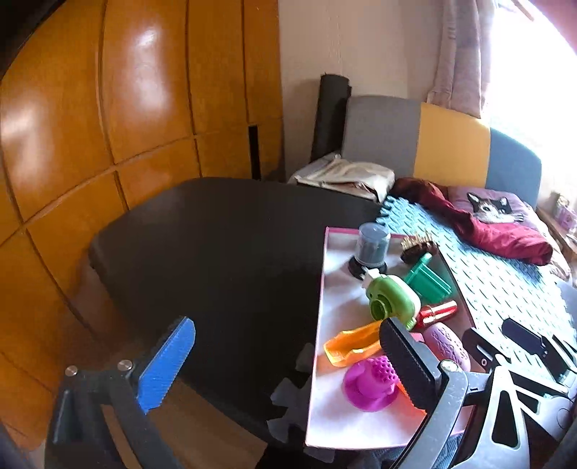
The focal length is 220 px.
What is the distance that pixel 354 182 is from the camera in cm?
63.9

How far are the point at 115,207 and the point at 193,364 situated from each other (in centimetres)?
68.2

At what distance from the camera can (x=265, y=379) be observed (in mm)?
194

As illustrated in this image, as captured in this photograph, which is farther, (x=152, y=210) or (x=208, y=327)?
(x=152, y=210)

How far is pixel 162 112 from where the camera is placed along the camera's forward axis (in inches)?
24.47

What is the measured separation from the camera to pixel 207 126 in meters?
0.84

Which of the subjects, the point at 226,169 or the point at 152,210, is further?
the point at 226,169

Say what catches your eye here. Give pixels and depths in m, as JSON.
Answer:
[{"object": "magenta knobbed toy", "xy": [371, 379], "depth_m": 0.157}]

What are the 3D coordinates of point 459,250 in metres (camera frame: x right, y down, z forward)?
(0.340, -0.003, 0.339)

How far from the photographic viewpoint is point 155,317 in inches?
10.32

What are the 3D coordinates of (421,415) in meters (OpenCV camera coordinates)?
(0.128, 0.154, 0.137)

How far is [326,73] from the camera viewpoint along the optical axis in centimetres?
102.3

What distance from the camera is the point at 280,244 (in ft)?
1.28

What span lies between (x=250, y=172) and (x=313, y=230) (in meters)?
0.94

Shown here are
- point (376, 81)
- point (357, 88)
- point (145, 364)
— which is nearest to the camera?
point (145, 364)

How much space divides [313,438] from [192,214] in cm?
52.8

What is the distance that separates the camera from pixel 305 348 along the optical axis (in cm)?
22.1

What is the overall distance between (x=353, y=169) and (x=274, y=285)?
649 mm
